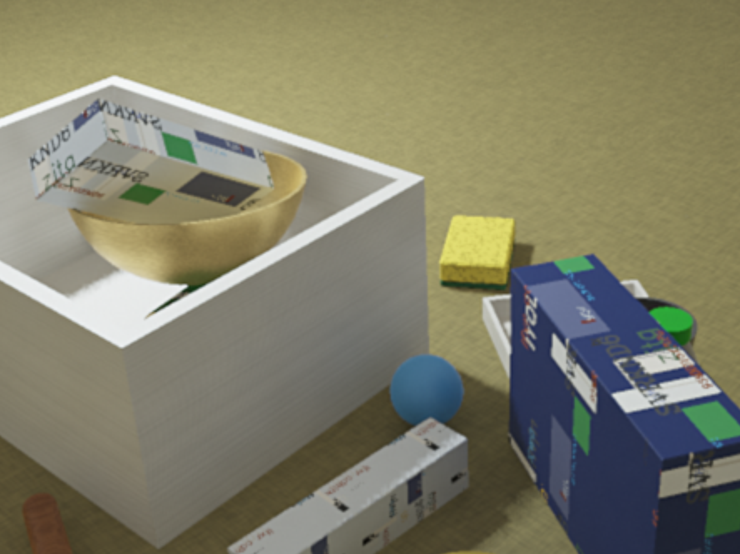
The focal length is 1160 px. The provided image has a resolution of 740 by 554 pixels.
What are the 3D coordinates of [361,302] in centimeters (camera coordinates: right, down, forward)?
(-0.7, 2.0, 89.9)

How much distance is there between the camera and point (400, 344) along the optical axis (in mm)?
957

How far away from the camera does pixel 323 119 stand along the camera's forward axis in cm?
146.0

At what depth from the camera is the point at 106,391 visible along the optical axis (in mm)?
763

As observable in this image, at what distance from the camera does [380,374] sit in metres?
0.949

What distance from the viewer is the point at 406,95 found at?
1514mm

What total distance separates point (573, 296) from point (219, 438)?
0.875 ft

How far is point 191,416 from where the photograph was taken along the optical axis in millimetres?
791

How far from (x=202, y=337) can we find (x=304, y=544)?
15.2 centimetres

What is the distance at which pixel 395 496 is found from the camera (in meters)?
0.789

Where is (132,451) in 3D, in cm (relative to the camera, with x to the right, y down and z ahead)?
(-15.9, 11.7, 77.3)

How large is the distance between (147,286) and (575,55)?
2.533ft

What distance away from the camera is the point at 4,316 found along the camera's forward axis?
2.709 feet
